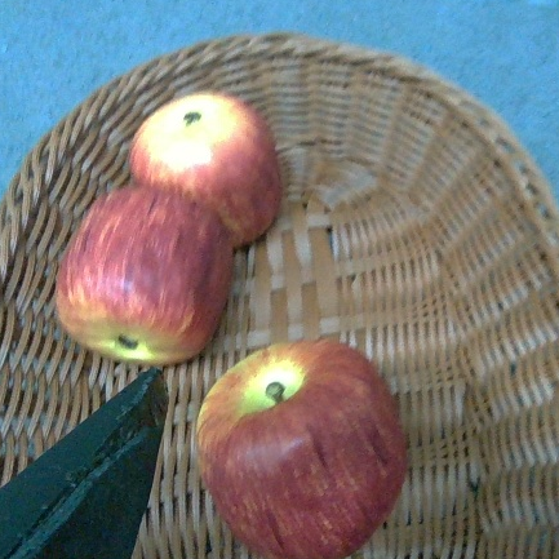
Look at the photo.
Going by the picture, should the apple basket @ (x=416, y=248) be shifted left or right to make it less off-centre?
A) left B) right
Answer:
A
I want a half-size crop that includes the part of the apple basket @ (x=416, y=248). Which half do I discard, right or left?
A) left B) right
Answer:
A
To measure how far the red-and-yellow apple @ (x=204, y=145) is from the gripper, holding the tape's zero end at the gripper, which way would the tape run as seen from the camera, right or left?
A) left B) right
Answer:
A
